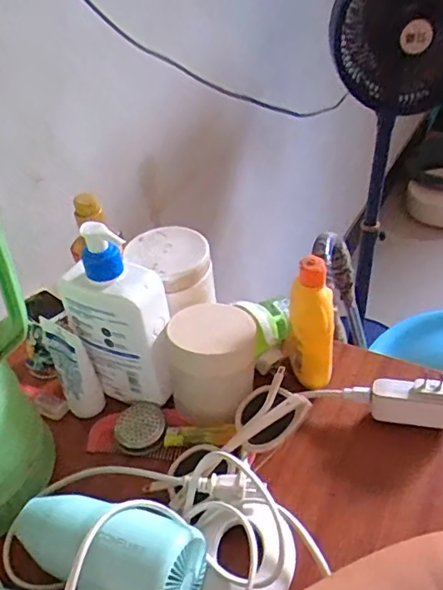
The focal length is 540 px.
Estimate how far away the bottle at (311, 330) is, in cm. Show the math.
Edges: (313, 255), (308, 389)
Real size: about 12.3 cm
Size in pixels = sqrt((313 - 308)^2 + (389 - 255)^2) = 134 px
Depth = focal length * real size / size in pixels = 540 * 12.3 / 134 = 49.6 cm
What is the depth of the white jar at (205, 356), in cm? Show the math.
Edges: (210, 303), (210, 424)
Real size: about 11.1 cm
Size in pixels = 424 - 303 = 121 px
Depth = focal length * real size / size in pixels = 540 * 11.1 / 121 = 49.5 cm
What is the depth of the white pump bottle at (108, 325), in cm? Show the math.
Edges: (88, 222), (149, 403)
Real size: about 16.9 cm
Size in pixels = sqrt((149 - 88)^2 + (403 - 222)^2) = 191 px
Depth = focal length * real size / size in pixels = 540 * 16.9 / 191 = 47.8 cm
